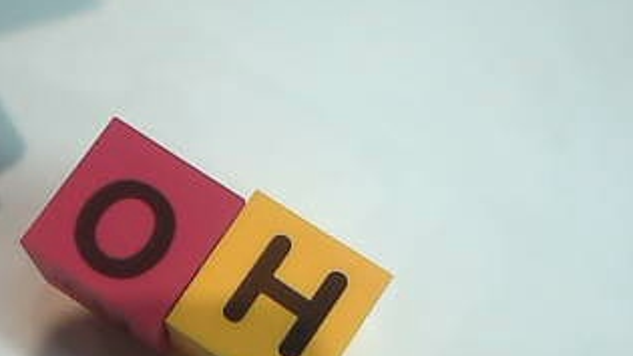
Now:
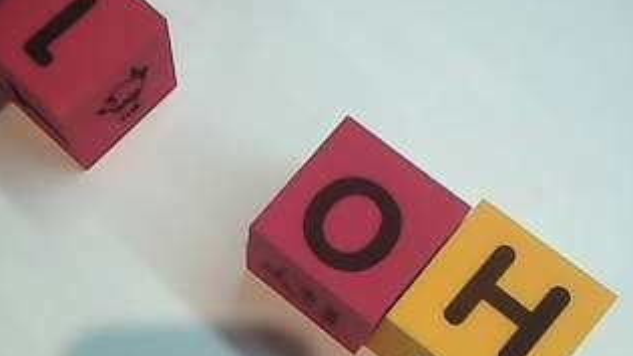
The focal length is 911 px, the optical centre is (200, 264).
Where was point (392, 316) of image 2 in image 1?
[172, 320]
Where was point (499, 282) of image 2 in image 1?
[276, 274]
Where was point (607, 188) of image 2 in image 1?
[403, 162]
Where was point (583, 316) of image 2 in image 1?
[361, 300]
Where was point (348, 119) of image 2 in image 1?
[115, 120]
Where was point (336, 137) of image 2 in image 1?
[104, 141]
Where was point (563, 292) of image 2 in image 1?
[340, 277]
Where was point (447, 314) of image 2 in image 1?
[227, 312]
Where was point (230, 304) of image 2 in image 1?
[31, 320]
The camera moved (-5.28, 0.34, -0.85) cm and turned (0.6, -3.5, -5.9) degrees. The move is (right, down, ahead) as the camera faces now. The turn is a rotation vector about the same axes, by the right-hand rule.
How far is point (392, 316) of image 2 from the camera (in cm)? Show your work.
Match in image 1: (172, 320)
Lens distortion: small
With the camera's turn undone = (172, 320) rotated by (-0.6, 3.5, 5.9) degrees = (221, 329)
Shift in x = 221 - 392 = -171 px
Pixels from centre = 221 - 200 = 21 px
Depth = (focal length * move right - pixels from centre * move ahead) / shift = (911 * (-5.28) - 21 * (-0.85)) / (-171) = (-4810.08 - (-17.85)) / (-171) = -4792.23 / (-171) = 28.0 cm
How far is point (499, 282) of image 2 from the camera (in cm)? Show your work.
Match in image 1: (276, 274)
Lens distortion: small
With the camera's turn undone = (276, 274) rotated by (-0.6, 3.5, 5.9) degrees = (330, 294)
Shift in x = 330 - 499 = -169 px
Pixels from centre = 330 - 200 = 130 px
Depth = (focal length * move right - pixels from centre * move ahead) / shift = (911 * (-5.28) - 130 * (-0.85)) / (-169) = (-4810.08 - (-110.5)) / (-169) = -4699.58 / (-169) = 27.8 cm
